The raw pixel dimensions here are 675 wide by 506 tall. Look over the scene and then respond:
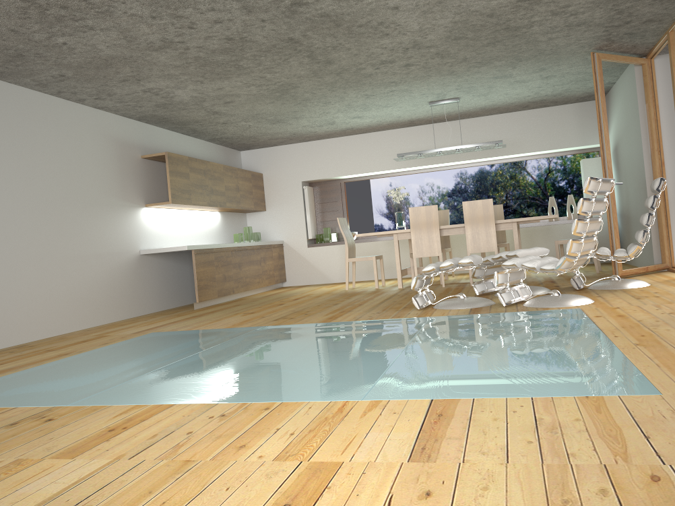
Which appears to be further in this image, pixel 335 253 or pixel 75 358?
pixel 335 253

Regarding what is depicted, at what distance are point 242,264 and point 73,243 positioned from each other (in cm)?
282

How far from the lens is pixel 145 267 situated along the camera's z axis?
24.6 ft

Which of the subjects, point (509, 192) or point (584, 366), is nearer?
point (584, 366)

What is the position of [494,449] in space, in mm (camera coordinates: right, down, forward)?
(458, 575, 1765)

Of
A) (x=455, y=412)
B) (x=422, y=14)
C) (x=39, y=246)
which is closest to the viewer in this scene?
(x=455, y=412)

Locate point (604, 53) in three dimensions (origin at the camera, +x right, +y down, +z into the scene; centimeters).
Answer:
(286, -213, 633)

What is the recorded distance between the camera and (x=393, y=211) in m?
10.3

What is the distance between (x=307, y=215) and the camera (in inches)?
404

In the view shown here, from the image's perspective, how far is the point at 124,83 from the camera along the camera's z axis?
19.4ft

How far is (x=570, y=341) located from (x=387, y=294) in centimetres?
388

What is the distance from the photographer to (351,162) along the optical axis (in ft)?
32.8

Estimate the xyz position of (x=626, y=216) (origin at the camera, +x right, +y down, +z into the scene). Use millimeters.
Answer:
(3115, -392, 6426)

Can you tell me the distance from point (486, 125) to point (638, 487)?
27.9ft

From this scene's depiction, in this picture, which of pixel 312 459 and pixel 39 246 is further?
pixel 39 246

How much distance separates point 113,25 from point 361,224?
645 cm

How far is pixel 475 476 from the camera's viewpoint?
1.59 m

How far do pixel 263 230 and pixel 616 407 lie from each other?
8.76 metres

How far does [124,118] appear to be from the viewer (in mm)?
7307

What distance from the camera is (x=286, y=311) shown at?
621cm

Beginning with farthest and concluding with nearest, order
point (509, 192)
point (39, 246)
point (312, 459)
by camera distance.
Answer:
point (509, 192) → point (39, 246) → point (312, 459)

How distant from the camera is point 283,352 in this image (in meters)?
3.77

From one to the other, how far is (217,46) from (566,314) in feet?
11.8
